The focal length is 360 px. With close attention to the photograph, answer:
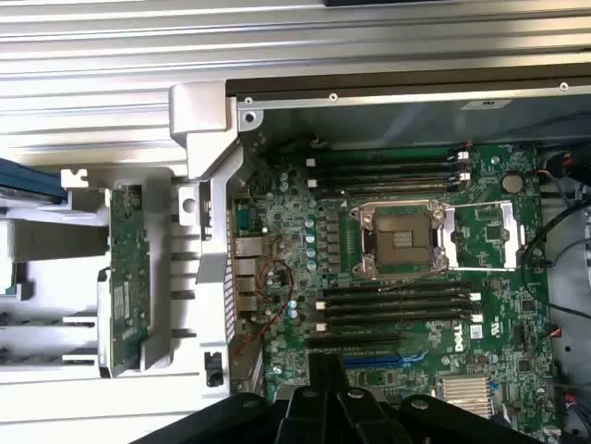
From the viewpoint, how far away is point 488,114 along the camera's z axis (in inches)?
11.06

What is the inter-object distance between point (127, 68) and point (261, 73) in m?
0.147

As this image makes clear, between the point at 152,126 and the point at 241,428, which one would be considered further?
the point at 152,126

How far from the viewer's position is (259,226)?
1.195 feet

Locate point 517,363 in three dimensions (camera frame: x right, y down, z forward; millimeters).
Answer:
(222, 137, 358)

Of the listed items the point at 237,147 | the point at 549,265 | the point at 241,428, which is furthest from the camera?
the point at 549,265

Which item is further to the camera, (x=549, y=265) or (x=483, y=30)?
(x=483, y=30)

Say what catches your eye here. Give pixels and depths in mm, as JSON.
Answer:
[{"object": "processor socket", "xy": [402, 239], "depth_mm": 362}, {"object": "ram", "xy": [130, 278], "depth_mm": 322}, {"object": "white DELL logo", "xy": [459, 339], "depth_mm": 359}, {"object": "motherboard", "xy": [295, 232], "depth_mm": 364}]

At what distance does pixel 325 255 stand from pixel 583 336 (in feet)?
0.878

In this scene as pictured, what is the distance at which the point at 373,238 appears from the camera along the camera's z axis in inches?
14.26

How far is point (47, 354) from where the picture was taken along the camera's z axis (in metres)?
0.367

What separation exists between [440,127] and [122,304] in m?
0.311

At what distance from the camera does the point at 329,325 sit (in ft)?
1.156

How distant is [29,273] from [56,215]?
6.5 centimetres

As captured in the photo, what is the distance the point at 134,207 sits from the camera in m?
0.332

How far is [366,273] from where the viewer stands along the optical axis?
0.361 m

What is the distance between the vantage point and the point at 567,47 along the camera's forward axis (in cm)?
38.2

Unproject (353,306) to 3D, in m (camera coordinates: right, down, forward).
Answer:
(0.058, 0.079, 0.358)
